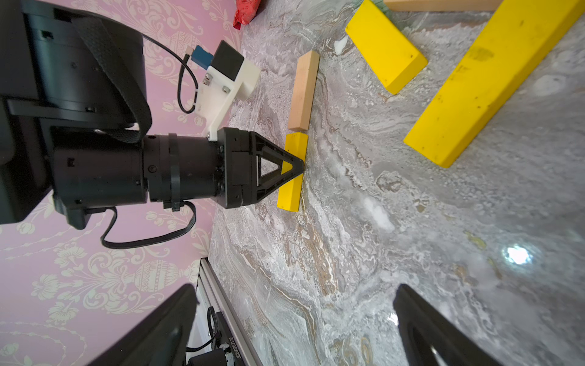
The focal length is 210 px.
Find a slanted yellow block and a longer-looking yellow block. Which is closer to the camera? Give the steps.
Slanted yellow block: at (395, 60), depth ≈ 15.9 cm
Longer-looking yellow block: at (527, 26), depth ≈ 10.2 cm
Depths: 10.2 < 15.9
Answer: longer-looking yellow block
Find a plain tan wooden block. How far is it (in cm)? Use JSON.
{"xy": [307, 65], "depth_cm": 25.3}
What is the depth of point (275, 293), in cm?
27.6
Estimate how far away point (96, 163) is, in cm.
14.6
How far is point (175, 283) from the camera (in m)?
0.580
